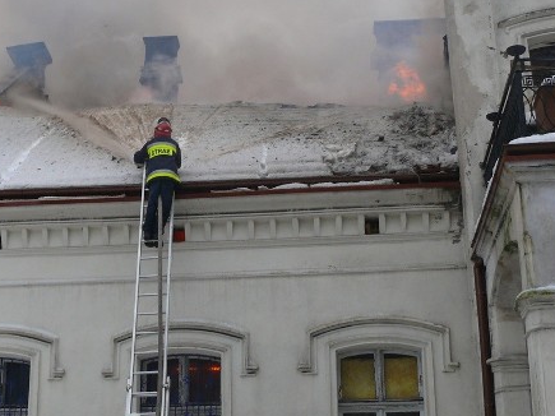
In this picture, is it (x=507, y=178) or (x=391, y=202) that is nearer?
(x=507, y=178)

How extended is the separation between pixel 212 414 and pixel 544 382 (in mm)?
4593

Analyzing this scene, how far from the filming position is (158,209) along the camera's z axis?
11495mm

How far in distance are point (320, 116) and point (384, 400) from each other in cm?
423

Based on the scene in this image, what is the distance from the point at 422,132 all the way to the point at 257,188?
7.86 ft

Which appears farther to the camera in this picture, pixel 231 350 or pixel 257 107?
pixel 257 107

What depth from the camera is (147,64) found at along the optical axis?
56.2ft

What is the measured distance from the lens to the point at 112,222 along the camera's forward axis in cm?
1208

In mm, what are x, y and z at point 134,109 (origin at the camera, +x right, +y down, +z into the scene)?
(-2071, -1433, 14990)

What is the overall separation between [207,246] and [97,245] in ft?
4.26

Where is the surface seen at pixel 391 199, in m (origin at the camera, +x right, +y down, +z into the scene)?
(1.28, -0.10, 12.01)

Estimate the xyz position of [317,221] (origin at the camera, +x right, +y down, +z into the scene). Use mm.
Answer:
(448, 151, 12044)

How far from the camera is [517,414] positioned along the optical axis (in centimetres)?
1060

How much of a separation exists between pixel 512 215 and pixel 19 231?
5954 mm

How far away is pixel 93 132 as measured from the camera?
14074 millimetres

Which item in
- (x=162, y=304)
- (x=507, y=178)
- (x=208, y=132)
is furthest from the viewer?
(x=208, y=132)

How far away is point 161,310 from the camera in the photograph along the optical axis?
1049 centimetres

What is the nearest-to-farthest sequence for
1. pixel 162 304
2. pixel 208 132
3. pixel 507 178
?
pixel 507 178
pixel 162 304
pixel 208 132

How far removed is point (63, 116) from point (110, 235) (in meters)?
3.18

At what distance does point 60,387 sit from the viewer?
11.8 m

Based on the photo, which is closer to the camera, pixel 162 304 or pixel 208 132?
pixel 162 304

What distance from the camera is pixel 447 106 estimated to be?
14.1 m

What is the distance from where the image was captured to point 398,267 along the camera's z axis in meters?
11.9
